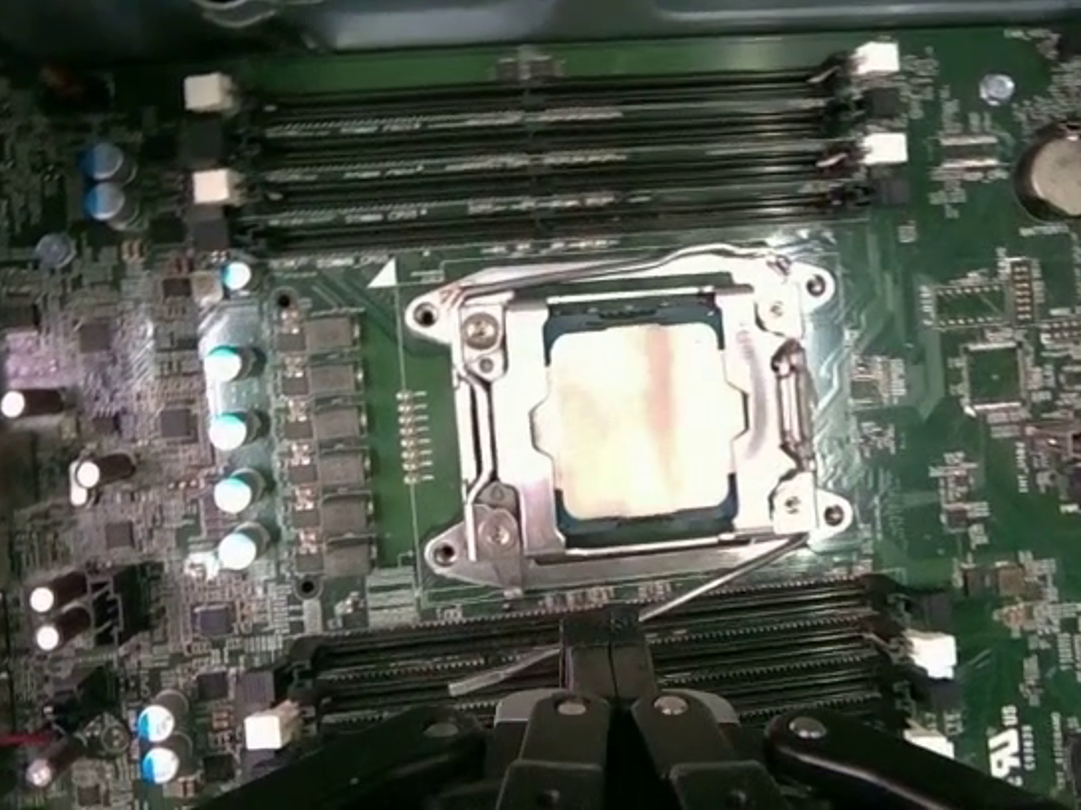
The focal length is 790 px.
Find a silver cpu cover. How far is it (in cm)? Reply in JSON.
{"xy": [627, 388], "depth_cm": 18.0}
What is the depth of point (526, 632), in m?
0.182
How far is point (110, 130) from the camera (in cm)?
17.9
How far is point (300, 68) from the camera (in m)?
0.181
